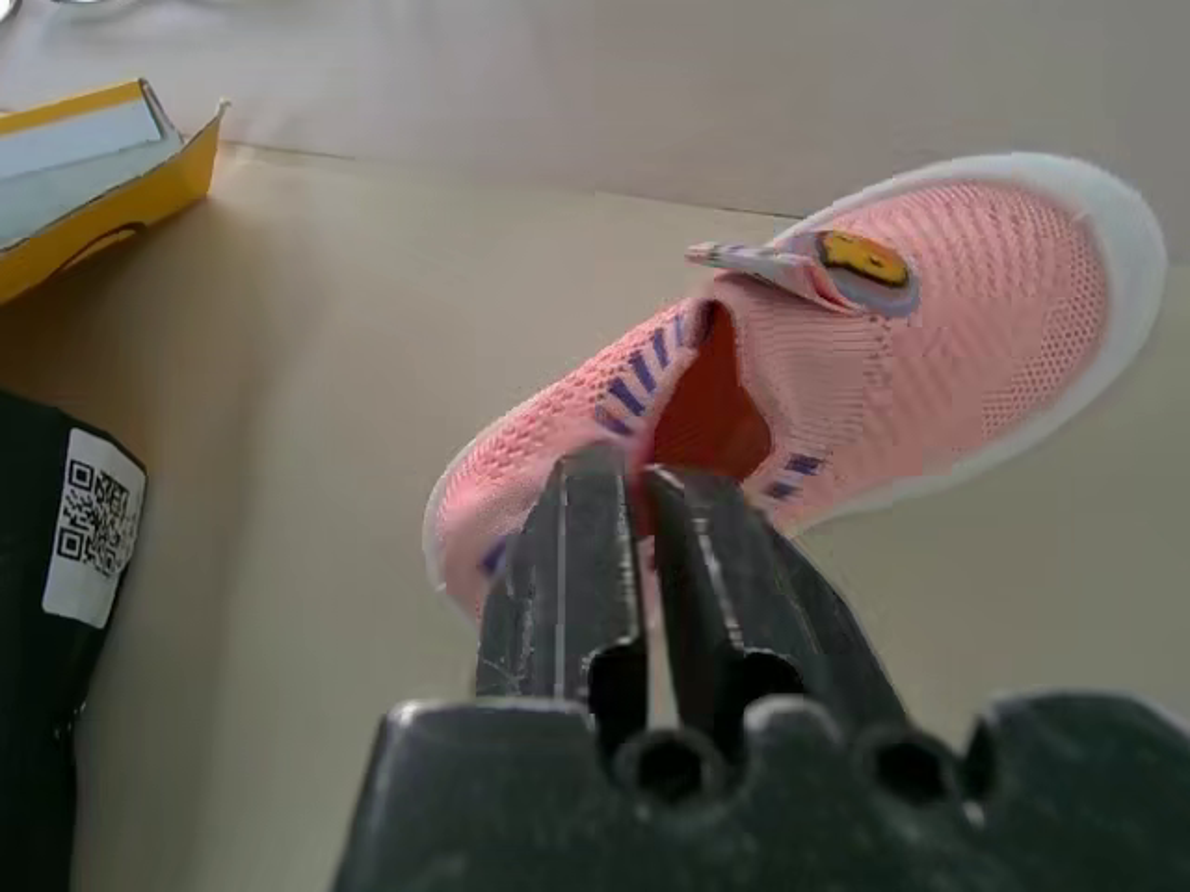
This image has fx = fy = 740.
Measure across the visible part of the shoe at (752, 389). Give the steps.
Actual size ~ 16.8 cm
Opposite edges: (430, 501), (1163, 248)
Size in pixels = sqrt((1163 - 430)**2 + (501 - 248)**2) = 775 px
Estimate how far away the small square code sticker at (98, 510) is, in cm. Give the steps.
Actual size ~ 5.0 cm
Opposite edges: (80, 619), (110, 444)
Size in pixels = sqrt((110 - 80)**2 + (619 - 444)**2) = 178 px
Depth = focal length * actual size / size in pixels = 740 * 5.0 / 178 = 20.8 cm
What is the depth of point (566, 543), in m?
0.074
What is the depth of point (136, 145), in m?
0.249
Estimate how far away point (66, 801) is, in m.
0.183
